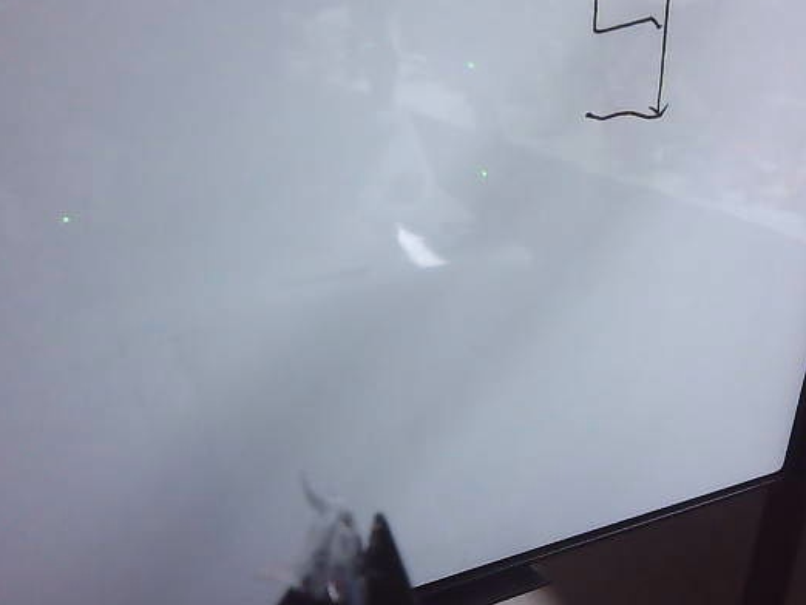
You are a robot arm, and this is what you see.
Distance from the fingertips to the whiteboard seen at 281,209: 338 mm.
